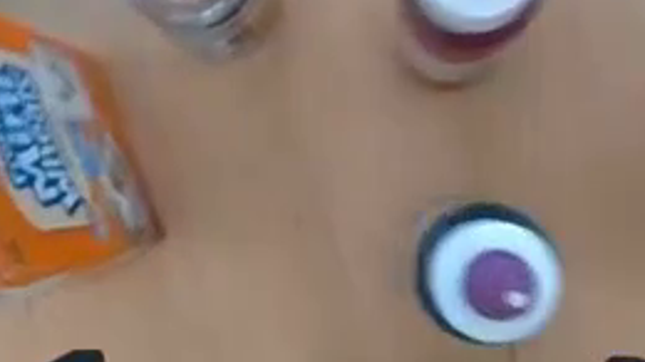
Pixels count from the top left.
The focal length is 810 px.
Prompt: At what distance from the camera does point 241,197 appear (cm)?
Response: approximately 27.9 centimetres

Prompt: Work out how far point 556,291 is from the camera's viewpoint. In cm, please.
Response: approximately 17.8 centimetres

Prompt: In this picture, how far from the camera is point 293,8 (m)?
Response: approximately 0.279 metres

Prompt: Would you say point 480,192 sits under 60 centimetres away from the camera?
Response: yes

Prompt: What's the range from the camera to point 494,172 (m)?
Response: approximately 0.273 metres

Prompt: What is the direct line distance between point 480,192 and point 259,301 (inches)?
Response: approximately 3.3 inches

